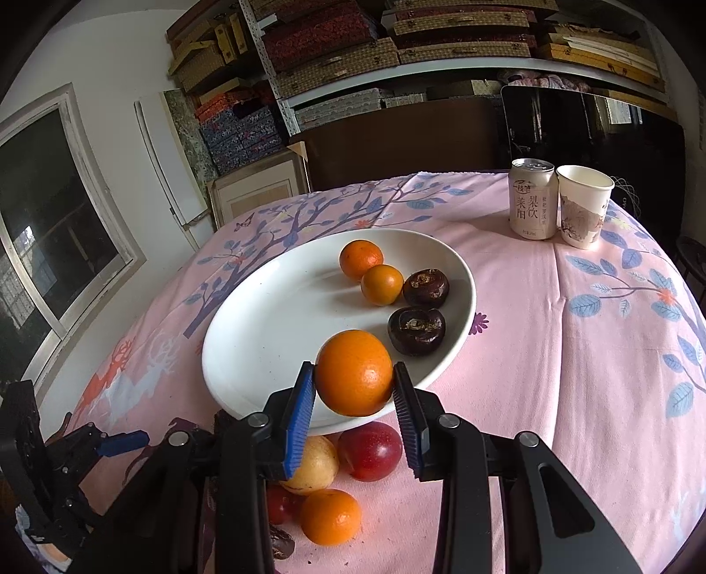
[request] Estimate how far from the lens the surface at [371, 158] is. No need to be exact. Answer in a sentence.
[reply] The surface at [371, 158] is at a depth of 41 in.
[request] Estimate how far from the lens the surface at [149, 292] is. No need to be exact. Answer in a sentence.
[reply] The surface at [149, 292] is at a depth of 42 in.
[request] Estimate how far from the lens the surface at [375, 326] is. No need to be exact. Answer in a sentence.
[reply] The surface at [375, 326] is at a depth of 9 in.
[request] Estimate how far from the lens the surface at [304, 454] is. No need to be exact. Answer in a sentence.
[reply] The surface at [304, 454] is at a depth of 5 in.
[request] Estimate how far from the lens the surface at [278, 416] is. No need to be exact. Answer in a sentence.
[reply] The surface at [278, 416] is at a depth of 3 in.
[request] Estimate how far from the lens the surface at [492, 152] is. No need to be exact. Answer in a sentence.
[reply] The surface at [492, 152] is at a depth of 33 in.
